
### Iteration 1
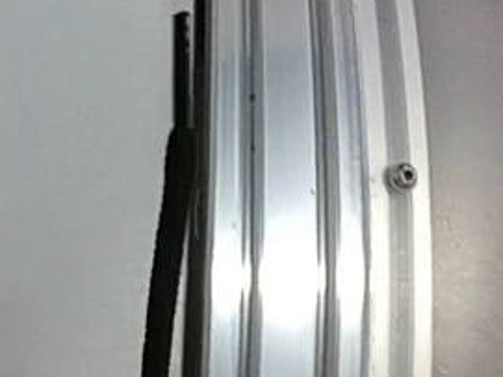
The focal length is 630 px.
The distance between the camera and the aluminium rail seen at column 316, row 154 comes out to 24.5 cm.
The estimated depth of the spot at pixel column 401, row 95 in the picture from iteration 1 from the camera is 25.5 cm.
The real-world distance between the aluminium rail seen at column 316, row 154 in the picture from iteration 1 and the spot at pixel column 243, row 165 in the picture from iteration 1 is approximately 2.9 cm.

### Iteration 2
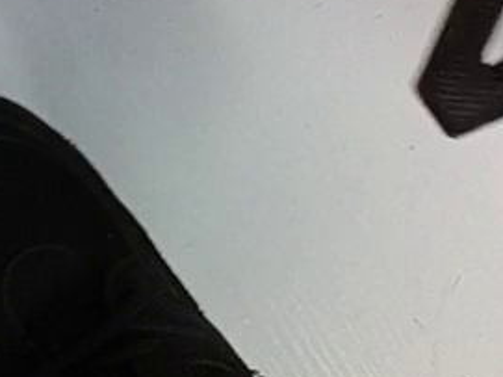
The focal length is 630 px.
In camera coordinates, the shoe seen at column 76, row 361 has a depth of 15.9 cm.
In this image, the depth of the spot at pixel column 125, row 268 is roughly 17.9 cm.

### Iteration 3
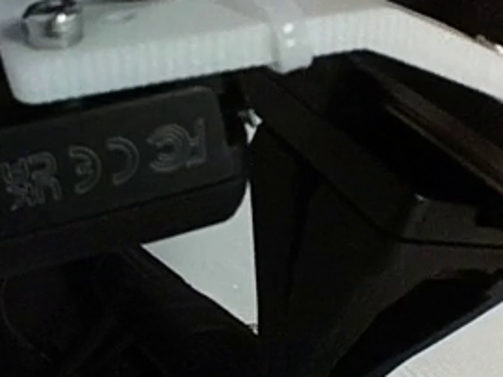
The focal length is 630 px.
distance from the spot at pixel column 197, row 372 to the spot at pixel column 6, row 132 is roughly 12.3 cm
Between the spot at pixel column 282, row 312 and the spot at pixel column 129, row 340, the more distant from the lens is the spot at pixel column 129, row 340.

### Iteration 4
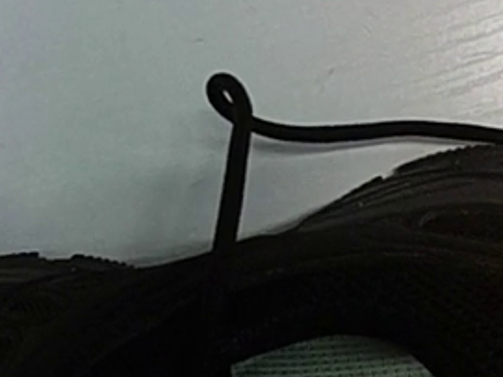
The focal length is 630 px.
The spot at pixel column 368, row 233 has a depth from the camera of 11.6 cm.
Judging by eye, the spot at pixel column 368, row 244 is 10.8 cm from the camera.
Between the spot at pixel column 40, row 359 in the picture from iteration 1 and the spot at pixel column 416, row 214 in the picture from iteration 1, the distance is 15.4 cm.

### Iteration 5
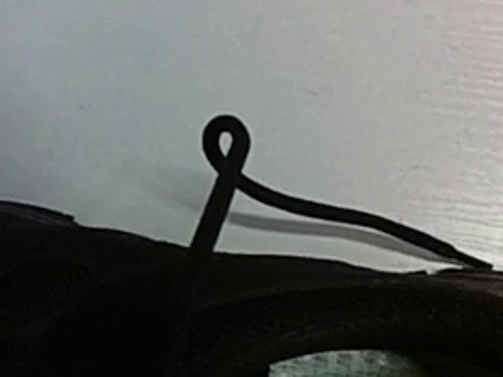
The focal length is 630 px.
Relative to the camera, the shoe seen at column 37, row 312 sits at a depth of 12.9 cm.
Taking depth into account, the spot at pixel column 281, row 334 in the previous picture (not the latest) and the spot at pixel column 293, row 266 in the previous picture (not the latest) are 1.2 cm apart.
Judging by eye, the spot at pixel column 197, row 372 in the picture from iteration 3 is 17.4 cm from the camera.
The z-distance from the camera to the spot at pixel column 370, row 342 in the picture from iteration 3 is 15.2 cm.
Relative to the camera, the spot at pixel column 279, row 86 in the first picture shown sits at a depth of 24.7 cm.
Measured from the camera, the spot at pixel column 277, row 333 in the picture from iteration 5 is 11.7 cm away.
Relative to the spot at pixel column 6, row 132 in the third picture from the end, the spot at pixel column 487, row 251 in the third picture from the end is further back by 5.2 cm.
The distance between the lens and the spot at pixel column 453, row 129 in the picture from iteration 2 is 11.8 cm.
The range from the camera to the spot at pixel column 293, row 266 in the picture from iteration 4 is 10.5 cm.
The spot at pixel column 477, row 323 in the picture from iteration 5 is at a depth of 11.2 cm.
